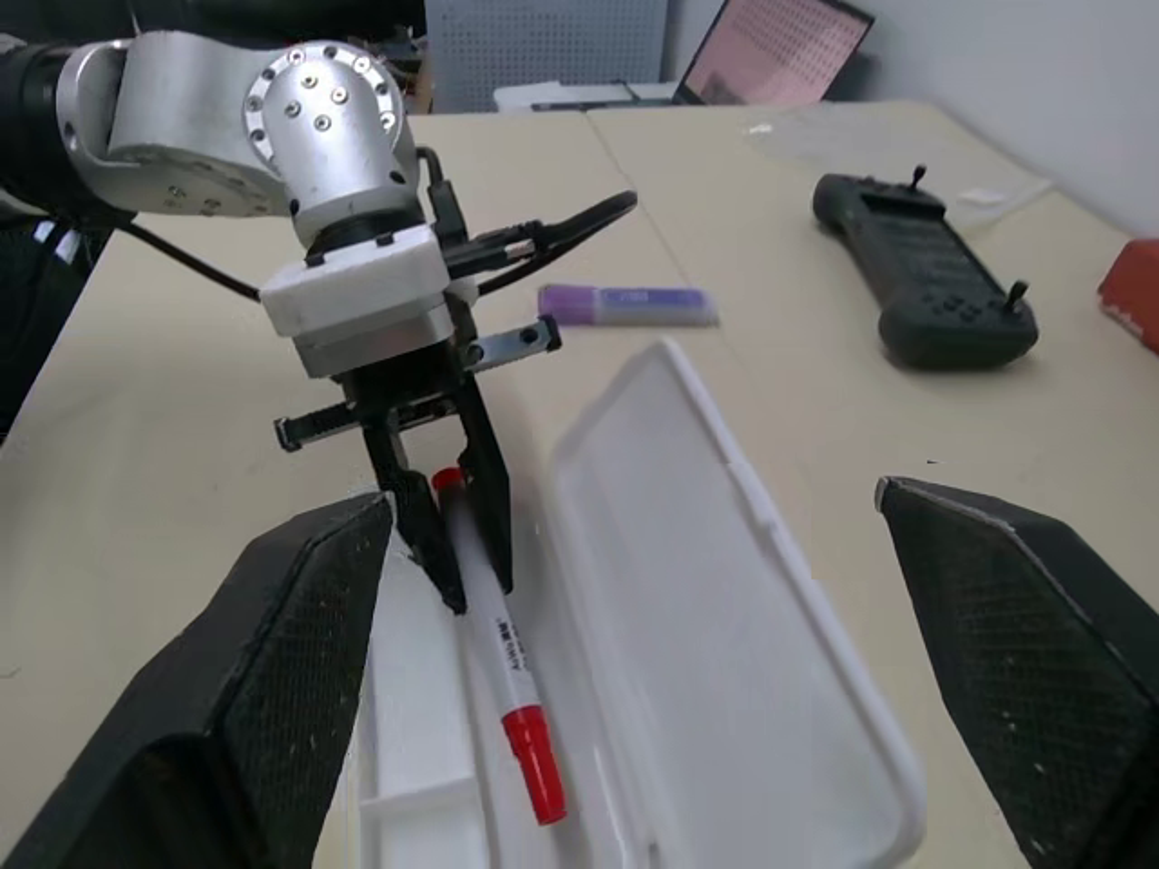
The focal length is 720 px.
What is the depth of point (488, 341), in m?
0.263
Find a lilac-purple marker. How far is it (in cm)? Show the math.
Pixel: (576, 306)
Edges: (538, 304), (714, 306)
Span in the image = sqrt((714 - 538)^2 + (306 - 304)^2) = 176 px
Real span: about 11.1 cm
Depth = focal length * real span / span in the image = 720 * 11.1 / 176 = 45.4 cm
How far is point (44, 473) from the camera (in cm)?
33.7
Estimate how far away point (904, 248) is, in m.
0.484
